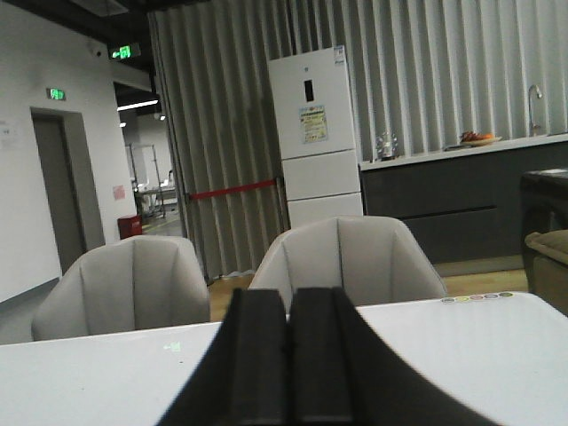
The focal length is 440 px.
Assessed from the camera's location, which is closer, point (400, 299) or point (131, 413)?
point (131, 413)

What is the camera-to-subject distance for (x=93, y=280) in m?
1.28

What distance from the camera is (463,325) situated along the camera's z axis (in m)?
0.77

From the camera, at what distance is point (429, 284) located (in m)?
0.95

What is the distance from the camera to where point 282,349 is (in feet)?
0.30

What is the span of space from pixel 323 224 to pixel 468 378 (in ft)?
1.99

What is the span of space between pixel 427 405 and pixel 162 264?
126.9cm

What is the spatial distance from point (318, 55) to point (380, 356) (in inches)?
130.84

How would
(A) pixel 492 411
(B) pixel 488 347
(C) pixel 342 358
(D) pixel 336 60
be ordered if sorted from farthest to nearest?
(D) pixel 336 60 → (B) pixel 488 347 → (A) pixel 492 411 → (C) pixel 342 358

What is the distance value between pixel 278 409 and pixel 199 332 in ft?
2.92

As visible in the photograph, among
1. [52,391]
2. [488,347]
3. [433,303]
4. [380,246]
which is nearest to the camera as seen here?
[488,347]

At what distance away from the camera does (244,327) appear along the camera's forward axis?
97 mm

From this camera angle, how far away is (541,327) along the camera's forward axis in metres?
0.72

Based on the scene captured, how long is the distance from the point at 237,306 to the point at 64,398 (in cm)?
76.6

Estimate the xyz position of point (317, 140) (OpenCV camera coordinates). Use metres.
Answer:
(0.275, -0.471, 3.311)

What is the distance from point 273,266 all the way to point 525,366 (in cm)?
61.9

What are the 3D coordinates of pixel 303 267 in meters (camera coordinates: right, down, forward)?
(0.056, 0.166, 1.120)

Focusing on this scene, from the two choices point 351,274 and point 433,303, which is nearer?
point 433,303

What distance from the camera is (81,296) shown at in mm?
1264

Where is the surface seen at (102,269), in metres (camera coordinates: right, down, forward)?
(-0.527, 0.197, 1.298)

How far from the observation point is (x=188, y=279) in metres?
1.21

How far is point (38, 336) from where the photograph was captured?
1166mm

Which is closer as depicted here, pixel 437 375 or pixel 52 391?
pixel 437 375
